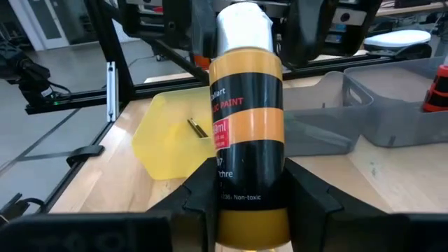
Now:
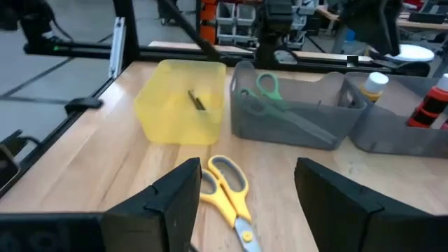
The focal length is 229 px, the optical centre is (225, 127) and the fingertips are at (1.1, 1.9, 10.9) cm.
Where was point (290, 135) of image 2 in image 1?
[301, 146]
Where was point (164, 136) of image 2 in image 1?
[168, 171]
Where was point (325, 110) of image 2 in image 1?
[331, 113]
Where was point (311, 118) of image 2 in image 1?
[318, 124]
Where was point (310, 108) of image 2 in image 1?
[315, 114]
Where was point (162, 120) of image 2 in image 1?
[162, 155]
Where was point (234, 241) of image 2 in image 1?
out of view
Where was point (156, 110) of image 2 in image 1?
[156, 146]
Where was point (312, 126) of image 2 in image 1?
[321, 132]
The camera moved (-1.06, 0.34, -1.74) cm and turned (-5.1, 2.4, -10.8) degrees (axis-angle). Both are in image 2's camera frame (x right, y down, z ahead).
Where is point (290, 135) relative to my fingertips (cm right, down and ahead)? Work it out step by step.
In image 1: (301, 146)
Lens distortion: small
With the camera's turn undone = (301, 146) rotated by (5.1, -2.4, 10.8) degrees = (287, 138)
Disparity in x = 287 - 290 = -3 px, too small to triangulate
Depth by eye: about 34.8 cm
Right of the camera = (x - centre x) * depth / focal length = (290 - 225) * 34.8 / 229 = 9.9 cm
Down from the camera = (y - centre y) * depth / focal length = (135 - 127) * 34.8 / 229 = 1.2 cm
From the fingertips = (right, down, depth) - fingertips = (9.9, 1.2, 34.8) - (1.1, 1.9, 10.9) = (8.8, -0.7, 23.9) cm
Between the fingers? no
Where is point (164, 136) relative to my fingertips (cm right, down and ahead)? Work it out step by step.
In image 1: (168, 171)
Lens distortion: small
With the camera's turn undone = (168, 171) rotated by (5.1, -2.4, 10.8) degrees = (153, 138)
Disparity in x = 153 - 164 = -11 px
Pixels from centre = 153 - 225 = -72 px
Depth = (focal length * move right - pixels from centre * move ahead) / disparity = (229 * (-1.06) - (-72) * (-1.74)) / (-11) = (-242.74 - 125.28) / (-11) = -368.02 / (-11) = 33.5 cm
Right of the camera = (x - centre x) * depth / focal length = (164 - 225) * 33.5 / 229 = -8.9 cm
Down from the camera = (y - centre y) * depth / focal length = (136 - 127) * 33.5 / 229 = 1.3 cm
From the fingertips = (right, down, depth) - fingertips = (-8.9, 1.3, 33.5) - (1.1, 1.9, 10.9) = (-10.0, -0.6, 22.6) cm
Between the fingers? no
